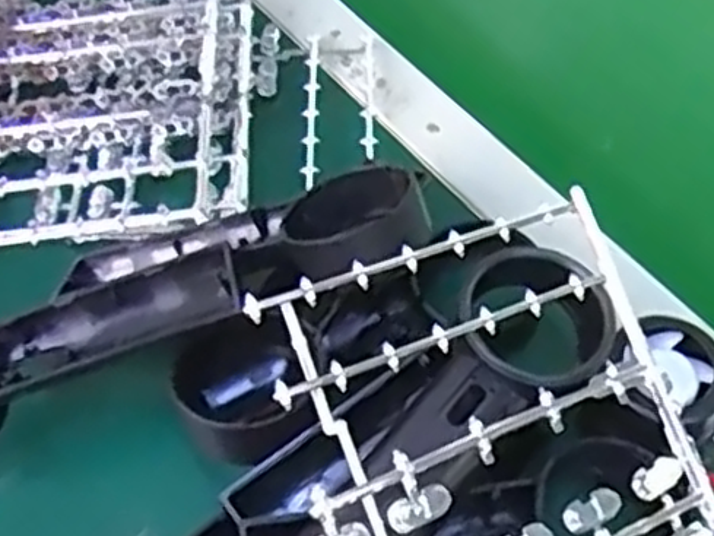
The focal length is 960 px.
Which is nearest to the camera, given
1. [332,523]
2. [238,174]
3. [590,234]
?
[332,523]

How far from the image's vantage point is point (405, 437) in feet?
1.145

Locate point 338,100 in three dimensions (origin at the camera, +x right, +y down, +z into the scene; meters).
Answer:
(-0.010, -0.091, 0.518)

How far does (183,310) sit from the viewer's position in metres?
0.395

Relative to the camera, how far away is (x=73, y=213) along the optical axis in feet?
1.521

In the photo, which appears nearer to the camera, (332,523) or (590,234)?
(332,523)

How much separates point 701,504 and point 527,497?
63 mm

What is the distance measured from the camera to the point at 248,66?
0.514m

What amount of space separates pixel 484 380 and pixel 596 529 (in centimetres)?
6.4

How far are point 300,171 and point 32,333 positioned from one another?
149 millimetres

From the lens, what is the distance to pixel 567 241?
36.6cm

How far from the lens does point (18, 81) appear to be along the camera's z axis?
508 millimetres

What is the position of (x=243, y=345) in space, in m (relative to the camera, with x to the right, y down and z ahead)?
(-0.046, 0.031, 0.397)

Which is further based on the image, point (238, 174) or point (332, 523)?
point (238, 174)

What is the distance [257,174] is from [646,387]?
210 millimetres

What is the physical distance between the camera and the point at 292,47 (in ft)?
1.762

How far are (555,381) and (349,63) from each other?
0.836 ft

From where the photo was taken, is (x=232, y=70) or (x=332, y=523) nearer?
(x=332, y=523)

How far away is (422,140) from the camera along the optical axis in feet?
1.681

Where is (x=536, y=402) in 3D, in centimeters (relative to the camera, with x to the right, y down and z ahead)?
(6.4, 4.8, 34.2)

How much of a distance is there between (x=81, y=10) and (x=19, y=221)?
136mm

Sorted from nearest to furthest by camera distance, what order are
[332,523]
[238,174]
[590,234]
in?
[332,523] → [590,234] → [238,174]

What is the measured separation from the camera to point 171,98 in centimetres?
48.3
